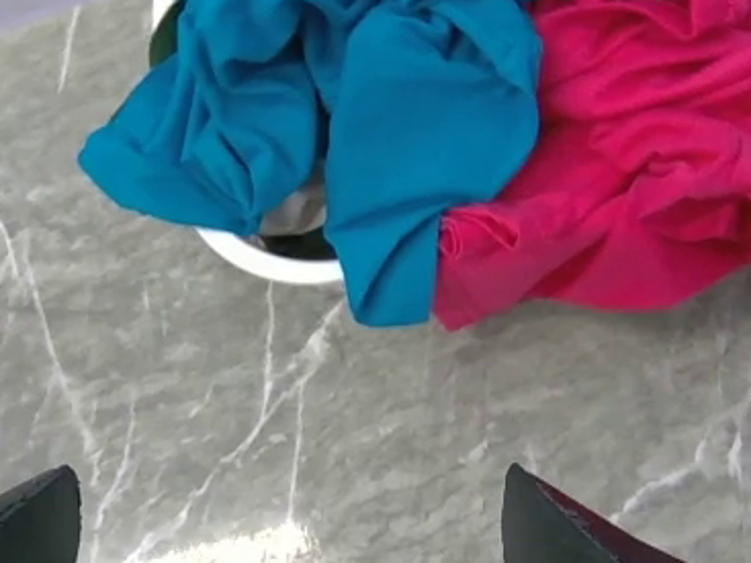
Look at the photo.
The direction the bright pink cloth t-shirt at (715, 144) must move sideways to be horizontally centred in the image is left.
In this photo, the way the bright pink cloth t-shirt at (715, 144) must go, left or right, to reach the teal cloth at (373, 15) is left.
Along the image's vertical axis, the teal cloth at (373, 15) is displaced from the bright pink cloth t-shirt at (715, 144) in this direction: up.
